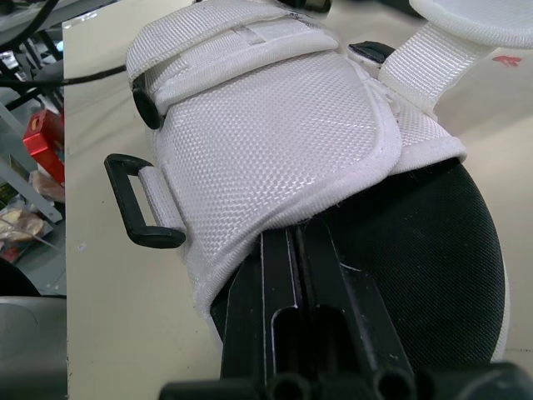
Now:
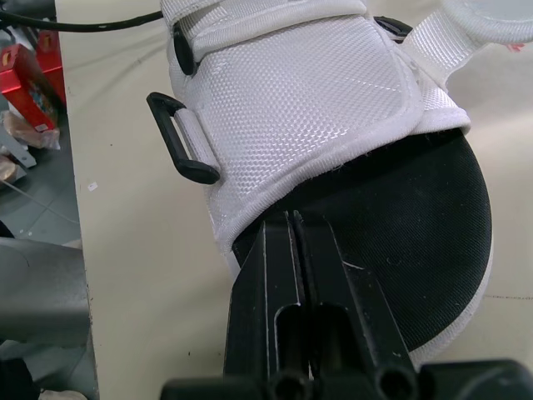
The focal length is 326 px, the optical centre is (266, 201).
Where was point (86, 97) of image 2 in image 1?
[81, 156]
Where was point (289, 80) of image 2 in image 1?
[253, 123]
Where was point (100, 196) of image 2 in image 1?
[88, 256]
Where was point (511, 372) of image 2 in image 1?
on the gripper
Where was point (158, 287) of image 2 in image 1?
[141, 354]
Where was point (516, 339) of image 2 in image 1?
out of view
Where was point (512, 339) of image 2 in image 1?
out of view
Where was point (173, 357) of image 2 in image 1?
out of view
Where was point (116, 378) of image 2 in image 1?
out of view
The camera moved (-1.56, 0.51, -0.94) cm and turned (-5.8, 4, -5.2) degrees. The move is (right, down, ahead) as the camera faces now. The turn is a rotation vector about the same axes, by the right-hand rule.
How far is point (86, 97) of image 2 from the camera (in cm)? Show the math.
Match in image 1: (81, 156)
Lens distortion: small
Corrected for the turn = (81, 156) rotated by (5.8, -4, 5.2) degrees = (52, 100)
Disparity in x = 52 - 86 = -34 px
Pixels from centre = 52 - 266 = -214 px
Depth = (focal length × move right - pixels from centre × move ahead) / disparity = (326 × (-1.56) - (-214) × (-0.94)) / (-34) = (-508.56 - 201.16) / (-34) = -709.72 / (-34) = 20.9 cm
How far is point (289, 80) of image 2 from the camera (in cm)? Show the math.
Match in image 1: (253, 123)
Lens distortion: small
Corrected for the turn = (253, 123) rotated by (5.8, -4, 5.2) degrees = (238, 85)
Disparity in x = 238 - 289 = -51 px
Pixels from centre = 238 - 266 = -28 px
Depth = (focal length × move right - pixels from centre × move ahead) / disparity = (326 × (-1.56) - (-28) × (-0.94)) / (-51) = (-508.56 - 26.32) / (-51) = -534.88 / (-51) = 10.5 cm
